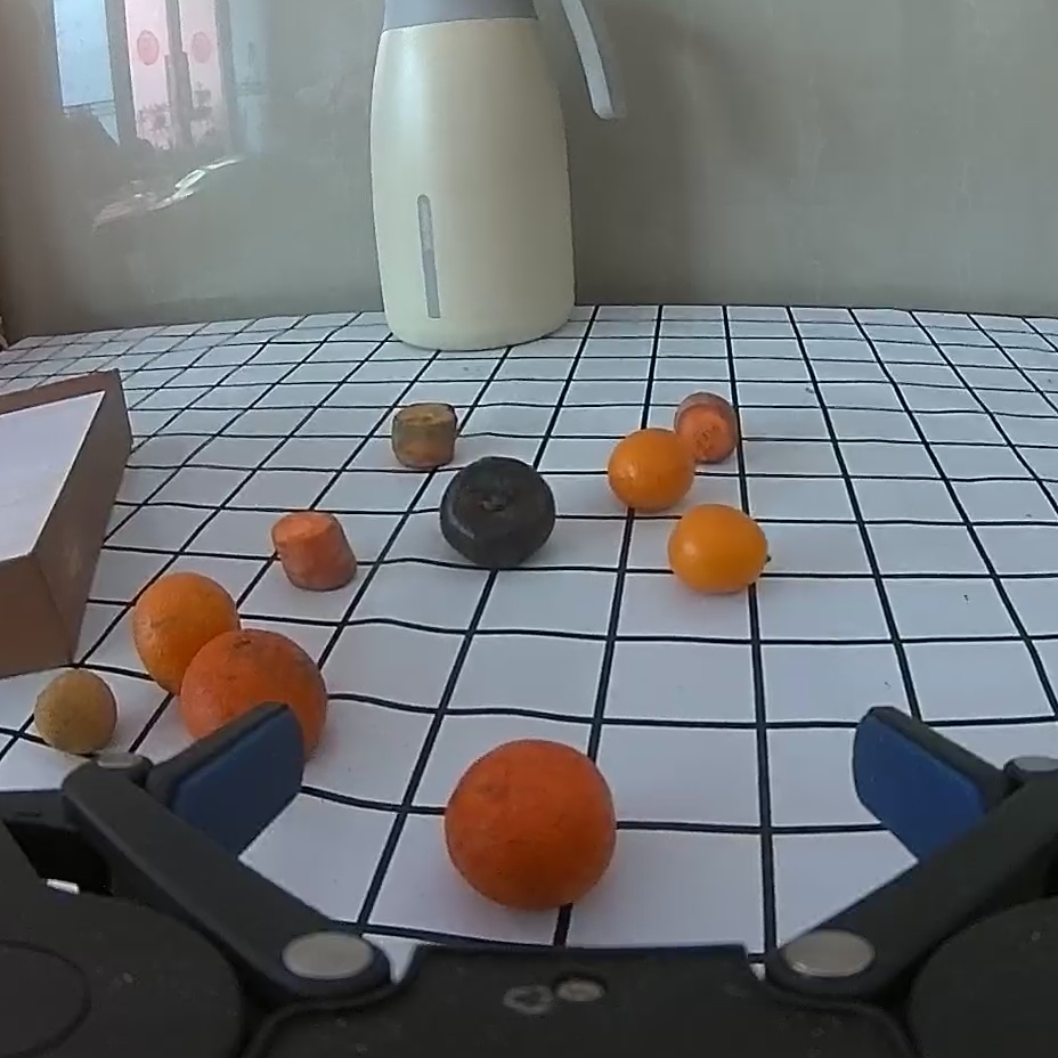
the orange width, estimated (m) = 0.038
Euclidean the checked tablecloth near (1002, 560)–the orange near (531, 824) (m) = 0.222
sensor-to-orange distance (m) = 0.170
